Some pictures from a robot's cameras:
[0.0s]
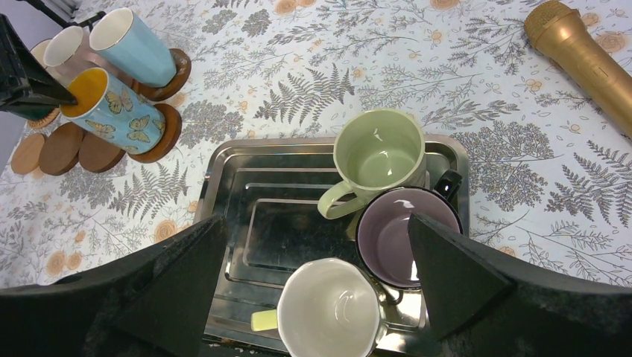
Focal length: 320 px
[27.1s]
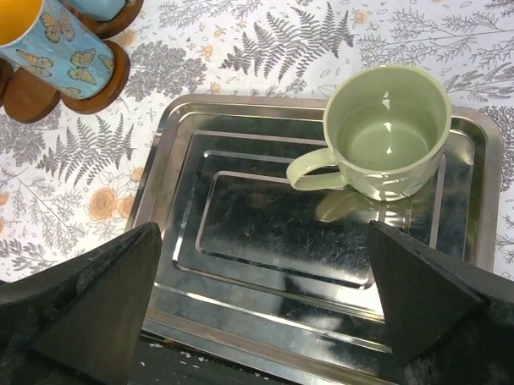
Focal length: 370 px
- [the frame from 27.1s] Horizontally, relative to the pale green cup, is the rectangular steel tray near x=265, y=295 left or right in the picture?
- Left
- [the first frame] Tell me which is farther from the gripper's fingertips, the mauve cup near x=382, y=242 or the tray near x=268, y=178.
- The tray
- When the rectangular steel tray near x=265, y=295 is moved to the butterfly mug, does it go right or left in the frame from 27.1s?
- Left
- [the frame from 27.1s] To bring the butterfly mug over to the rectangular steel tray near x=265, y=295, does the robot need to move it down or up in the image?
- Down
